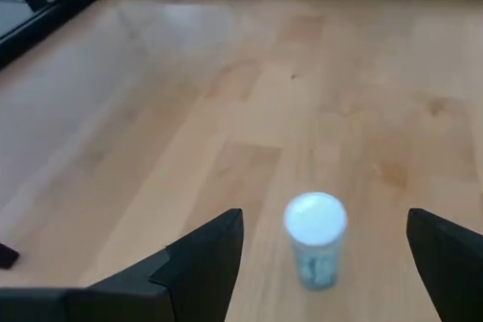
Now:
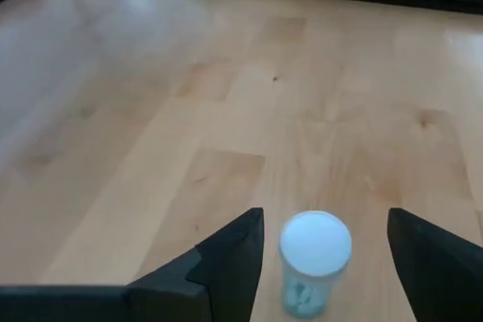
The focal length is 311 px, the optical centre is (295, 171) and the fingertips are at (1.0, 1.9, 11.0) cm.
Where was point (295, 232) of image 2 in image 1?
[296, 210]
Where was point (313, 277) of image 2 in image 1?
[314, 246]
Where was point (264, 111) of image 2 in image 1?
[283, 107]
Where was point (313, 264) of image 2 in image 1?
[312, 234]
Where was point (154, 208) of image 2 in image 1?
[185, 197]
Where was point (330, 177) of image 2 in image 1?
[341, 165]
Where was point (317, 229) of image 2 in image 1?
[316, 206]
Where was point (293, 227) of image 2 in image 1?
[295, 207]
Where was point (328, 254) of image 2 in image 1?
[324, 225]
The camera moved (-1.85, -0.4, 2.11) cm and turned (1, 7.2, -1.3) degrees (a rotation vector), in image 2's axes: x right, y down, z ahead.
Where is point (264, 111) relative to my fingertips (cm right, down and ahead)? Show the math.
Match in image 1: (283, 107)
Lens distortion: small
With the camera's turn undone = (283, 107) rotated by (-1, -7.2, 1.3) degrees = (245, 111)
Disparity in x = 245 - 264 = -19 px
Pixels from centre = 245 - 295 = -50 px
Depth = (focal length * move right - pixels from centre * move ahead) / disparity = (311 * (-1.85) - (-50) * 2.11) / (-19) = (-575.35 - (-105.5)) / (-19) = -469.85 / (-19) = 24.7 cm
Right of the camera = (x - centre x) * depth / focal length = (264 - 295) * 24.7 / 311 = -2.5 cm
Down from the camera = (y - centre y) * depth / focal length = (111 - 171) * 24.7 / 311 = -4.8 cm
Offset = (right, down, depth) - fingertips = (-2.5, -4.8, 24.7) - (1.0, 1.9, 11.0) = (-3.5, -6.7, 13.7) cm
If I closed now, would that point be between the fingertips? no
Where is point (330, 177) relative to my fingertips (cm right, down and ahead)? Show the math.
Match in image 1: (341, 165)
Lens distortion: small
With the camera's turn undone = (341, 165) rotated by (-1, -7.2, 1.3) degrees = (302, 171)
Disparity in x = 302 - 330 = -28 px
Pixels from centre = 302 - 295 = 7 px
Depth = (focal length * move right - pixels from centre * move ahead) / disparity = (311 * (-1.85) - 7 * 2.11) / (-28) = (-575.35 - 14.77) / (-28) = -590.12 / (-28) = 21.1 cm
Right of the camera = (x - centre x) * depth / focal length = (330 - 295) * 21.1 / 311 = 2.4 cm
Down from the camera = (y - centre y) * depth / focal length = (177 - 171) * 21.1 / 311 = 0.4 cm
Offset = (right, down, depth) - fingertips = (2.4, 0.4, 21.1) - (1.0, 1.9, 11.0) = (1.4, -1.5, 10.1) cm
If I closed now, would that point be between the fingertips? no
